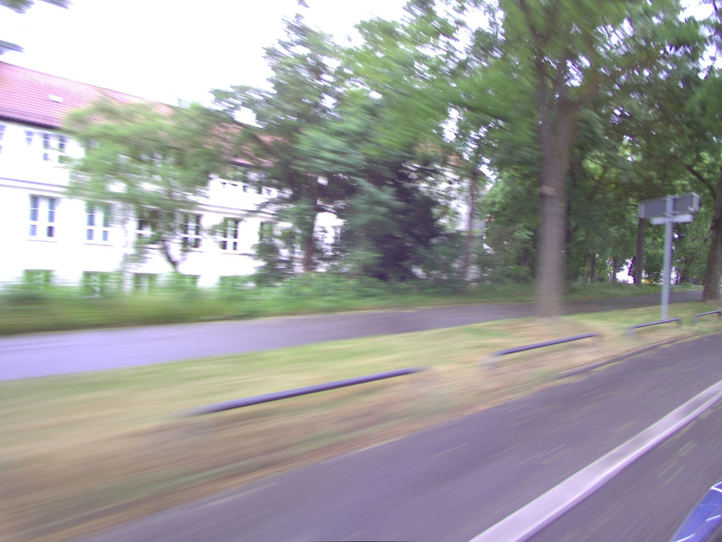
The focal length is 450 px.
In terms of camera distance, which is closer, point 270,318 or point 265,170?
point 270,318

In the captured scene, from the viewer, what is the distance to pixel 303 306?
9966 millimetres

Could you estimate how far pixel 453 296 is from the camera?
1379 centimetres

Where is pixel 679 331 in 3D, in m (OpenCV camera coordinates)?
(6.40, 1.17, 8.95)

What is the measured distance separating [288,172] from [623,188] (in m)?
19.9

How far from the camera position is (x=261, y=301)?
9631 mm

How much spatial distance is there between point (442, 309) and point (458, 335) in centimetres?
428

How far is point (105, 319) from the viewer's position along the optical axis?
7573 mm

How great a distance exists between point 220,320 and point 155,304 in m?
1.17

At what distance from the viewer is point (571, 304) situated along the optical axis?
14462 millimetres

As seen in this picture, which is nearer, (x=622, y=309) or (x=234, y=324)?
(x=234, y=324)

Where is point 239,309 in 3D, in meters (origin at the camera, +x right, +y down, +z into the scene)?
(-2.42, 0.74, 8.95)

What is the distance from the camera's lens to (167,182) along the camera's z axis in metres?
19.2

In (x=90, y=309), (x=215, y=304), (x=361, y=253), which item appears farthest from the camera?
(x=361, y=253)

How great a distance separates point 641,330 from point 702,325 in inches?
106

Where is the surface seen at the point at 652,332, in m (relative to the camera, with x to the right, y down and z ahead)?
(5.57, 1.13, 8.52)

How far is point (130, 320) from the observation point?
306 inches

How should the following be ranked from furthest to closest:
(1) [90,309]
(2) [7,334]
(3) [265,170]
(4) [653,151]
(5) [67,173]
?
1. (4) [653,151]
2. (5) [67,173]
3. (3) [265,170]
4. (1) [90,309]
5. (2) [7,334]

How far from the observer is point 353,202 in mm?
11959

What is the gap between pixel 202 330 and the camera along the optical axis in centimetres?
739

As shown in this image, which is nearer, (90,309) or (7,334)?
(7,334)

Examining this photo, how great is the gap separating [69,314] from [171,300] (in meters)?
1.60

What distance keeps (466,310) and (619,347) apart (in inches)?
173
